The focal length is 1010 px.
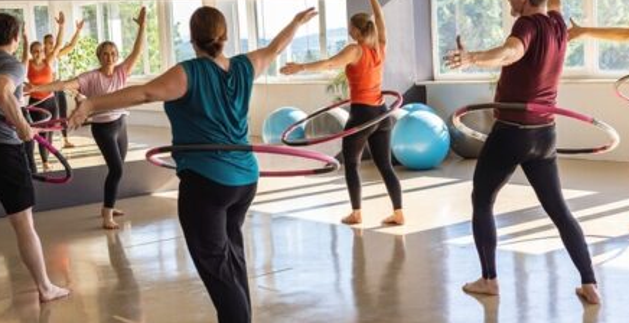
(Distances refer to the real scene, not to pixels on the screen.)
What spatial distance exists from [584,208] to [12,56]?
4.38 meters

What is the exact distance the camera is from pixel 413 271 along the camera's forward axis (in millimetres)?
5744

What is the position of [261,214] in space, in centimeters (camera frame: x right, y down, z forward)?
(-42, 42, 813)

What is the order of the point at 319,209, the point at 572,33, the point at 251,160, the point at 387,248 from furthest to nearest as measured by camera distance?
1. the point at 319,209
2. the point at 387,248
3. the point at 572,33
4. the point at 251,160

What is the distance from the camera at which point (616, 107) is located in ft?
33.5

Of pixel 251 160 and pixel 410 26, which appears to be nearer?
pixel 251 160

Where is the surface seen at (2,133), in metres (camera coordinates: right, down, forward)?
(-1.56, -0.14, 5.18)

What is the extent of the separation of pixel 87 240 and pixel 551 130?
12.7ft

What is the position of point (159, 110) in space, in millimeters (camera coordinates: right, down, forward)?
(-1405, -466, 9283)

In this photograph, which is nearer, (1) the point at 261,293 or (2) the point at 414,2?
(1) the point at 261,293

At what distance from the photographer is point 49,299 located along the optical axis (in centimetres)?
560

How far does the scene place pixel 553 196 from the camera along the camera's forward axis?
4.76 metres

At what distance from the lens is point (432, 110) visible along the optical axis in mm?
11073

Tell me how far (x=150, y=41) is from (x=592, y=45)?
4.69 m

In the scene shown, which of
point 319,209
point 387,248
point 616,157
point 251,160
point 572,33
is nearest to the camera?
point 251,160

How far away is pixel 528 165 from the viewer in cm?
480

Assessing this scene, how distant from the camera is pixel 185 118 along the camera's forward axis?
3.98 metres

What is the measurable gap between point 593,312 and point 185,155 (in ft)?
6.73

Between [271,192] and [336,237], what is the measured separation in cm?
243

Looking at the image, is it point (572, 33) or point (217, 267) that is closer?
point (217, 267)

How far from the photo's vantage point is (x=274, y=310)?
5.09m

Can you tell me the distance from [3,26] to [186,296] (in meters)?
1.69

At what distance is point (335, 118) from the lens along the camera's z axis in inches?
407
